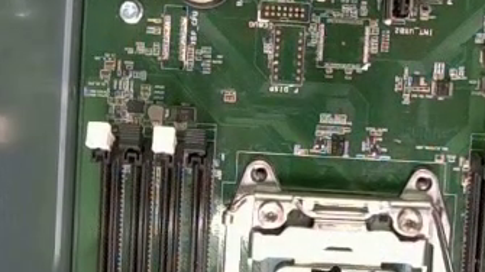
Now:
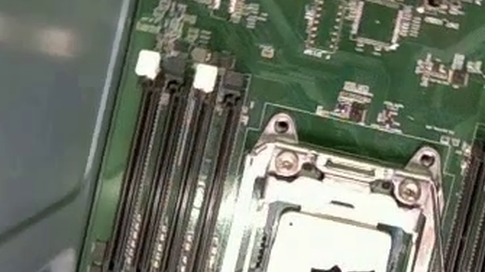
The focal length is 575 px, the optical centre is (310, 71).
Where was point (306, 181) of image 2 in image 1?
[295, 231]
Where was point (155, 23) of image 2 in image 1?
[103, 86]
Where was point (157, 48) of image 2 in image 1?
[109, 114]
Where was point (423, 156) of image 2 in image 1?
[419, 180]
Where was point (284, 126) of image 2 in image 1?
[262, 173]
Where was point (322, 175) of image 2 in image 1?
[311, 221]
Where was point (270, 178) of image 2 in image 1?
[255, 234]
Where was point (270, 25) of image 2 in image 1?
[227, 67]
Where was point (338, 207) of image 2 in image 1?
[334, 253]
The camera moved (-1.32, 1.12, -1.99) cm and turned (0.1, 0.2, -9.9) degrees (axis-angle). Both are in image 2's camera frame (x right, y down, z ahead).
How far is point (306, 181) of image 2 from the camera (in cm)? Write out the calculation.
Match in image 1: (295, 231)
Lens distortion: small
Without the rotation = (295, 231) rotated by (-0.1, -0.2, 9.9) degrees = (266, 227)
Parallax in y = 227 − 181 = 46 px
Pixels from centre = 227 − 71 = 156 px
Depth = (focal length × move down − pixels from centre × move ahead) / parallax = (575 × 1.12 − 156 × (-1.99)) / 46 = (644 − (-310.44)) / 46 = 954.44 / 46 = 20.7 cm
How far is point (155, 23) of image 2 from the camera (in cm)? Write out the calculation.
Match in image 1: (103, 86)
Lens distortion: small
Without the rotation = (103, 86) rotated by (-0.1, -0.2, 9.9) degrees = (101, 51)
Parallax in x = 101 − 155 = -54 px
Pixels from centre = 101 − 310 = -209 px
Depth = (focal length × move right − pixels from centre × move ahead) / parallax = (575 × (-1.32) − (-209) × (-1.99)) / (-54) = (-759 − 415.91) / (-54) = -1174.91 / (-54) = 21.8 cm
